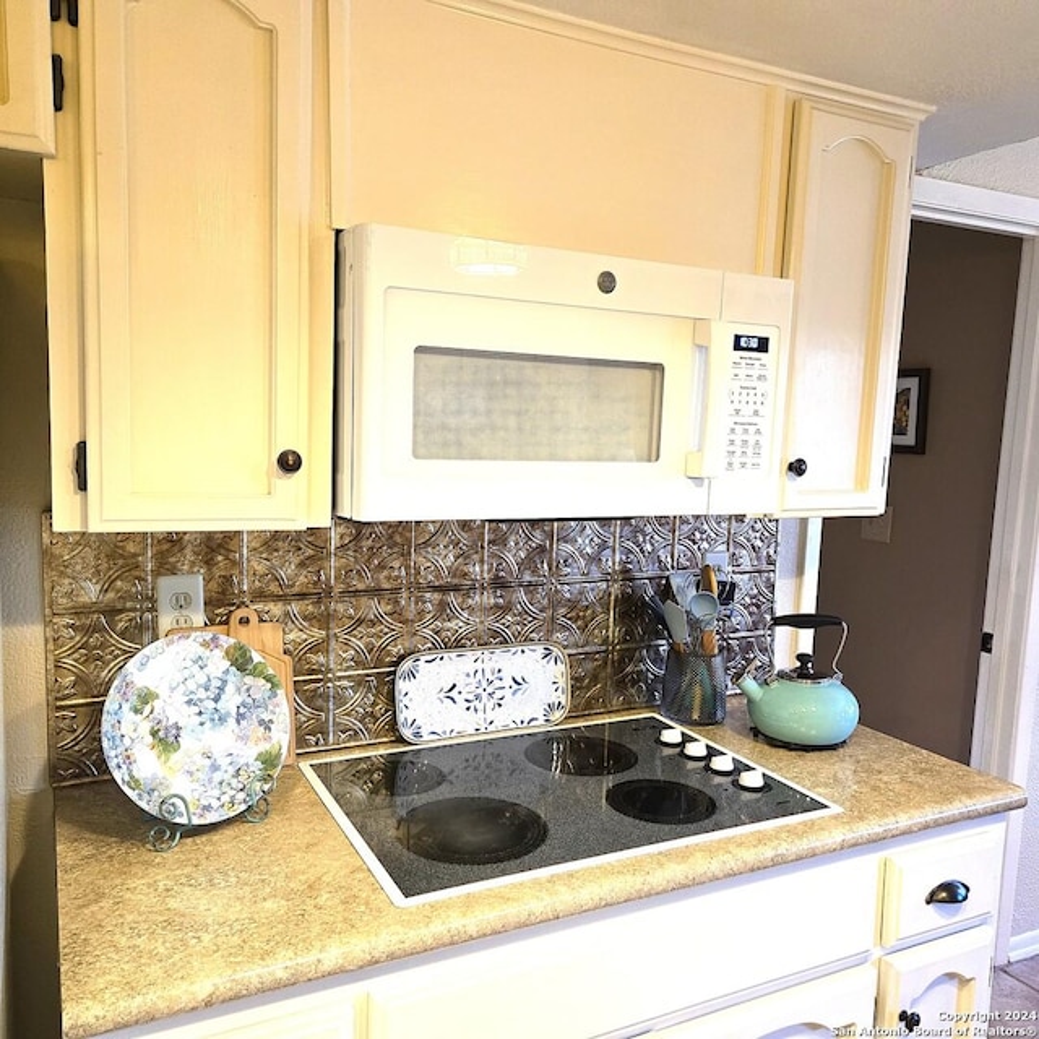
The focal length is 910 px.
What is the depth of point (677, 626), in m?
1.82
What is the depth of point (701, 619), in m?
1.84
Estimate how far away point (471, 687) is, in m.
1.76
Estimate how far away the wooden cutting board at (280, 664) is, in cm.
157.4
